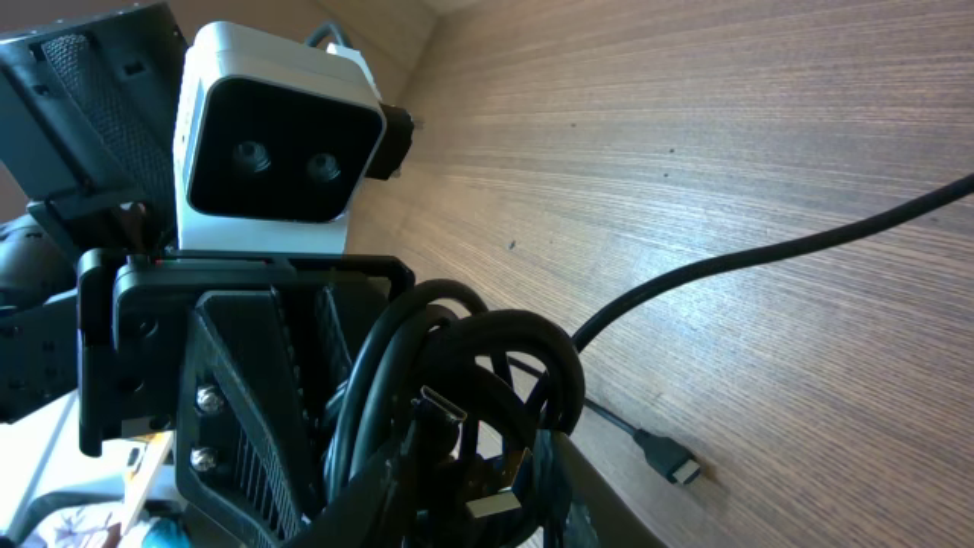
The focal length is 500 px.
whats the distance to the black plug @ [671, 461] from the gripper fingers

Estimated at 24.3cm.

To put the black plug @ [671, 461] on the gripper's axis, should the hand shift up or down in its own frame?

Move the gripper down.

